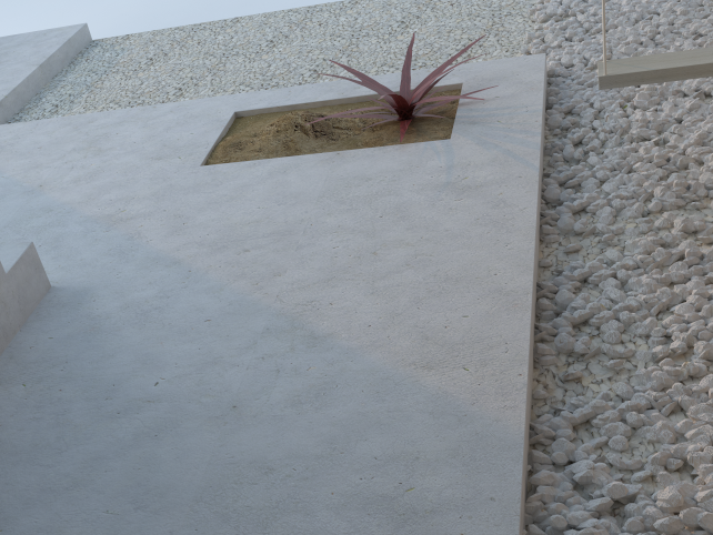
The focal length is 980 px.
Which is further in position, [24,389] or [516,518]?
[24,389]

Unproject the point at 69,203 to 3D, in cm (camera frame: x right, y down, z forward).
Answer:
(-117, -26, 396)

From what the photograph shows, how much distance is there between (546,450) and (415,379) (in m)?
0.38

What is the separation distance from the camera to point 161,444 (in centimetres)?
250

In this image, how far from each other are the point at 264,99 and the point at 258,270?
1.56 metres

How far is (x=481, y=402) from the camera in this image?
243 centimetres

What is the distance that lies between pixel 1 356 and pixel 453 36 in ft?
9.88

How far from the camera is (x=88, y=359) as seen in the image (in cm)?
292

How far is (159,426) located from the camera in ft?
8.43

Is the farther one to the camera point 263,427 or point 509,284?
point 509,284

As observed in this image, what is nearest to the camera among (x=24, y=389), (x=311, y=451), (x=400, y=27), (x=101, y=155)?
(x=311, y=451)

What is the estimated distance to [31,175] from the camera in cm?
430

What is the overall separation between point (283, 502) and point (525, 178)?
1.63 m

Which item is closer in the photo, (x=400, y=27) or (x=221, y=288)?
(x=221, y=288)

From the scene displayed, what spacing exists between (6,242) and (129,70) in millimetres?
2224

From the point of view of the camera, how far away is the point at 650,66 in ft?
10.4

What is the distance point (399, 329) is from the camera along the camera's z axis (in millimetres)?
2771

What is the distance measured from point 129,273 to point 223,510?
132 cm

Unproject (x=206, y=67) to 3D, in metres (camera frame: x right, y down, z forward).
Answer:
(-0.83, -1.09, 5.50)

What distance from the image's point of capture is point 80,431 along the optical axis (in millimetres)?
2611

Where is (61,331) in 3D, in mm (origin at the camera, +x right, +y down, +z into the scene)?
(-949, 202, 3096)

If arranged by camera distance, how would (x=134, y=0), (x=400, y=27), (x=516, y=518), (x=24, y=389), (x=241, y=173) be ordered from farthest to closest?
(x=134, y=0)
(x=400, y=27)
(x=241, y=173)
(x=24, y=389)
(x=516, y=518)

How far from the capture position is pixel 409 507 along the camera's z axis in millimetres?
2155
